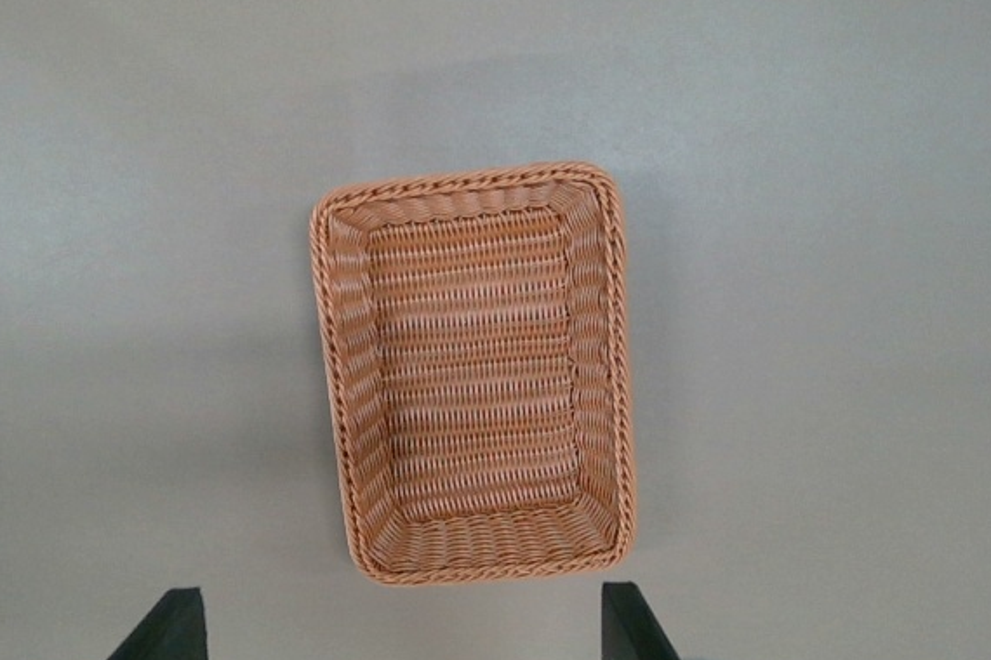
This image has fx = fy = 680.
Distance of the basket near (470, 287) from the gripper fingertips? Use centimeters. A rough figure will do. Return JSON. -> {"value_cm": 44}
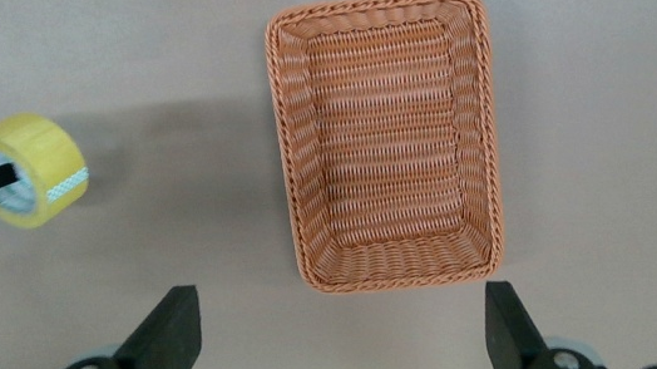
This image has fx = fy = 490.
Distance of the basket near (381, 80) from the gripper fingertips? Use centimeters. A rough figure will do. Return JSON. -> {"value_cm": 44}
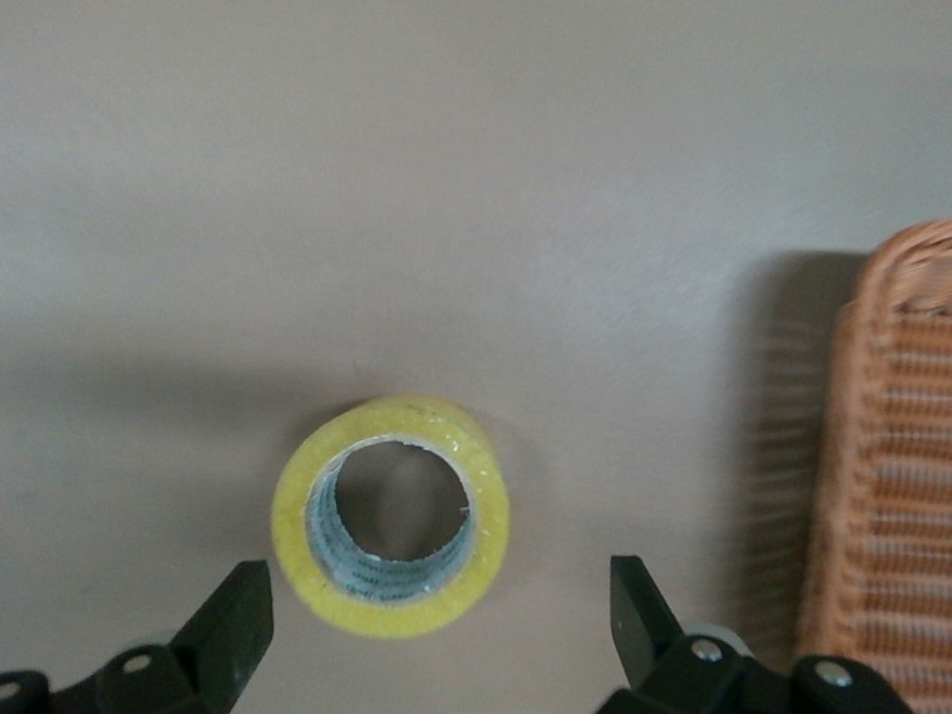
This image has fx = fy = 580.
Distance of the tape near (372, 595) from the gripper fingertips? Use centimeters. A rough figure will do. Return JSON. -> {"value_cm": 12}
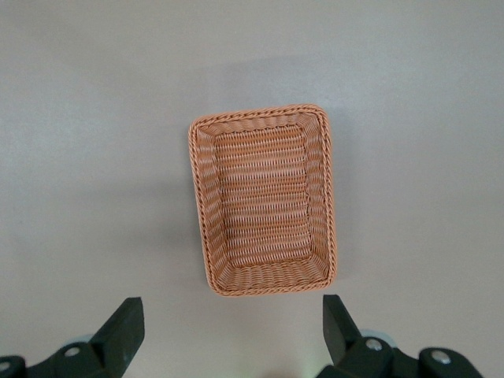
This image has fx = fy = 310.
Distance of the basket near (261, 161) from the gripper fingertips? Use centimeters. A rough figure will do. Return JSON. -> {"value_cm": 44}
